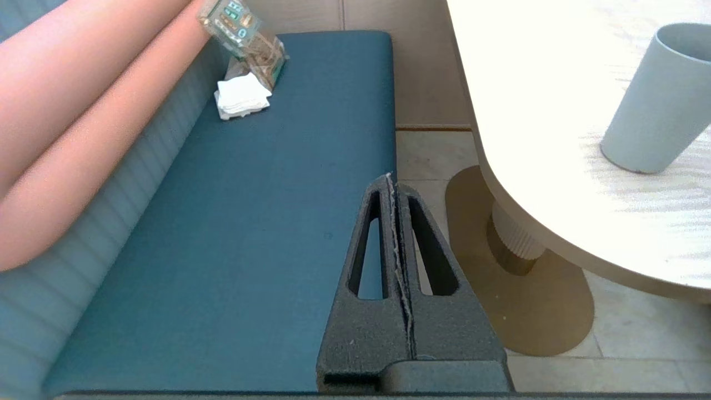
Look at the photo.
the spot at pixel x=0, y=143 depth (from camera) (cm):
47.0
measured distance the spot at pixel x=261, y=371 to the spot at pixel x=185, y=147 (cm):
63.3
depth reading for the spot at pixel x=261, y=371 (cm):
54.7
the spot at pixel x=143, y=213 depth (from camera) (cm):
79.4
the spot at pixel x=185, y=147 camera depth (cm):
93.4
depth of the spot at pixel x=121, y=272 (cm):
69.0
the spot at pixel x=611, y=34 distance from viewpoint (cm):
55.3
